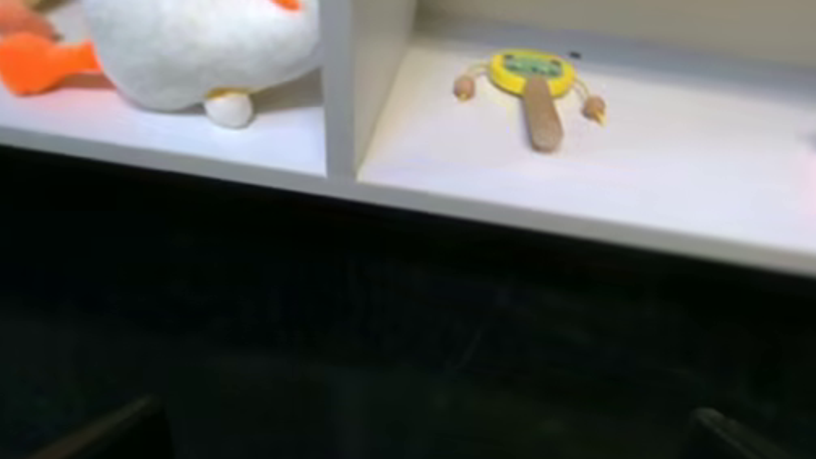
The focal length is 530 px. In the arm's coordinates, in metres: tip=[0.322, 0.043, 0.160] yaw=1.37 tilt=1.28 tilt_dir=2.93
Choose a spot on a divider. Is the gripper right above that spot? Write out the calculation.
Divider: pixel (367, 49)
Where the gripper would land: below the picture
Error right in the picture ≈ -0.030 m
Error up in the picture ≈ 0.172 m
Picture right, in the arm's axes = (cos(yaw), sin(yaw)) = (cos(1.37), sin(1.37)) = (0.199, 0.980)
Picture up, in the arm's axes = (-sin(yaw), cos(yaw)) = (-0.980, 0.199)
Move = error right * picture right + error up * picture up = -0.030 * (0.199, 0.980) + 0.172 * (-0.980, 0.199) = (-0.175, 0.005) m
New position = tip + move = (0.322, 0.043) + (-0.175, 0.005) = (0.147, 0.048) m
Length of the move = sqrt((-0.175)^2 + 0.005^2) = 0.175 m
Lined up (within 0.02 m)? 0.175 >= 0.02, so no
